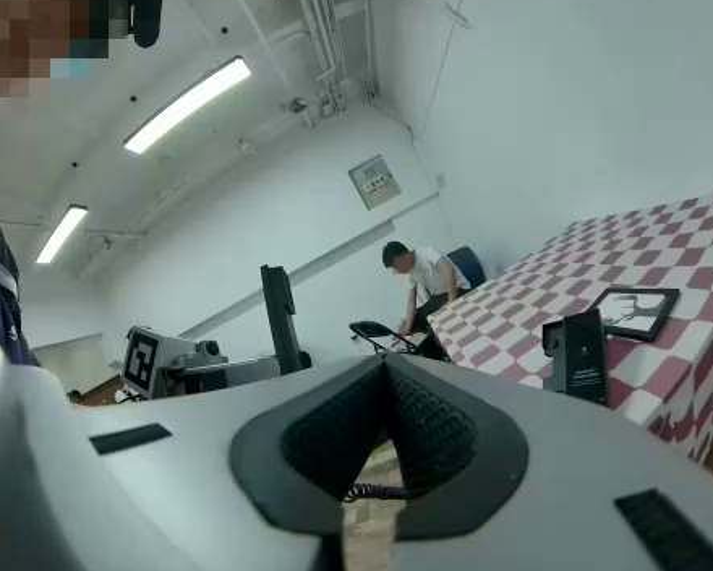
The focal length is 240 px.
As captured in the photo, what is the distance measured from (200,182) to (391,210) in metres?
2.59

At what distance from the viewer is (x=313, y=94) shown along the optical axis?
2.29 m

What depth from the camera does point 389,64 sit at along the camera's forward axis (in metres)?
1.90

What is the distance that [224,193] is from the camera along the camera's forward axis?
9.854 ft

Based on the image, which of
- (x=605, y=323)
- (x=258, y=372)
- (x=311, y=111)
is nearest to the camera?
(x=258, y=372)

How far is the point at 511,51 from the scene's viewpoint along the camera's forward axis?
0.68 metres

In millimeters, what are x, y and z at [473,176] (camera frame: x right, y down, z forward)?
(1029, -940, 1845)

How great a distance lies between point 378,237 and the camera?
2860mm

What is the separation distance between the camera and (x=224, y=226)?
10.024 feet

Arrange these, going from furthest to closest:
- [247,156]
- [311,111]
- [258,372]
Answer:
[247,156]
[311,111]
[258,372]

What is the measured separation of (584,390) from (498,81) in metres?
1.47

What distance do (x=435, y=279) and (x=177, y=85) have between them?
2915mm

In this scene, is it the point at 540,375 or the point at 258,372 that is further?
the point at 540,375

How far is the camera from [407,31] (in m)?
1.26

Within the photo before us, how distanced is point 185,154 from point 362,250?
2.57 meters

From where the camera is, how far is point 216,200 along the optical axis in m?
3.03

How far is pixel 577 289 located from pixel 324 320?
9.052ft

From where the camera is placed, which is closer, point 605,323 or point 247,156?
point 605,323

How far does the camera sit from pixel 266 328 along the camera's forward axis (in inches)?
123.63

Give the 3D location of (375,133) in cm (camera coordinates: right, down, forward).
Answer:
(20.0, -187.8, 267.0)

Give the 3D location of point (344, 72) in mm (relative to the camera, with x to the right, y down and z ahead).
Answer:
(-200, -2283, 2051)

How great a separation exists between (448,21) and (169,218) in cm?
408.4

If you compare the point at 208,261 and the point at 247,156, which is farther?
the point at 208,261
